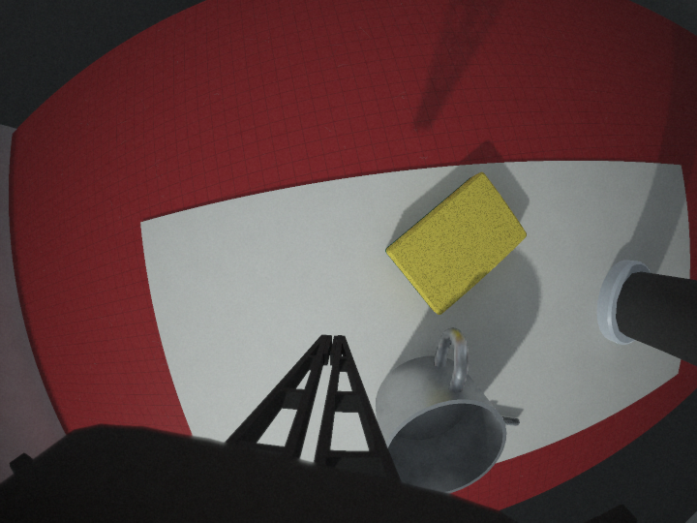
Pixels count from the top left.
Q: Horizontally speaking, is the sponge right of the tool tip? Write 1 for yes and 0 for no.
A: 1
Q: After a 4.1 centimeters push forward along its pointing axis, is the end effector still shy of the mug? Write 1 for yes and 0 for no.
A: 1
Q: How far off is point (246, 138) from the fingertips in each gripper direction, in centimetres? Leave out the unit. Use signs: + is left and up and forward.
A: +8.3, +13.5, +10.4
Q: How much lateral travel brings the tool tip in line with the mug, in centimetres? Leave out the unit. Count left as positive.
A: -9.5
Q: What is the separation between the fingertips and point (233, 217), in centimetres? Leave out the unit.
A: 15.1
Q: Determine the lateral and vertical displacement of the end effector required to align it with point (496, 54) in the end effector's frame. Give it in centimetres. Leave out the unit. Count left and up as positive.
A: -14.9, +23.2
Q: how far forward must the claw go to be level with the sponge
Give it in centimetres. Leave out the unit.
A: 7.5
